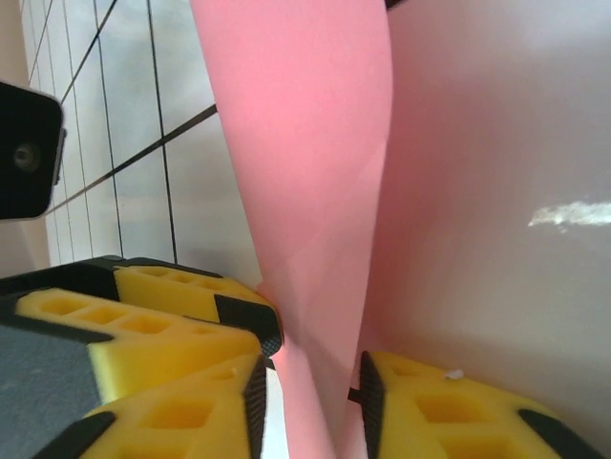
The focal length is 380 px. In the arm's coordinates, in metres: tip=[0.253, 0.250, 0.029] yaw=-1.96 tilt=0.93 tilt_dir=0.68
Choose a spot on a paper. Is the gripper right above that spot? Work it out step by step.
Paper: pixel (305, 143)
Spot straight below the gripper: (358, 355)
Gap right in the picture ≈ -0.018 m
Gap up in the picture ≈ 0.060 m
Picture right, in the arm's axes = (cos(yaw), sin(yaw)) = (cos(-1.96), sin(-1.96)) = (-0.379, -0.925)
Picture up, in the arm's axes = (-sin(yaw), cos(yaw)) = (0.925, -0.379)
Move = gap right × picture right + gap up × picture up = -0.018 × (-0.379, -0.925) + 0.060 × (0.925, -0.379) = (0.062, -0.006) m
New position = tip + move = (0.253, 0.250) + (0.062, -0.006) = (0.315, 0.244) m
Length of the move = √(0.062² + (-0.006)²) = 0.062 m
Lined up (within 0.02 m)? 0.062 ≥ 0.02, so no
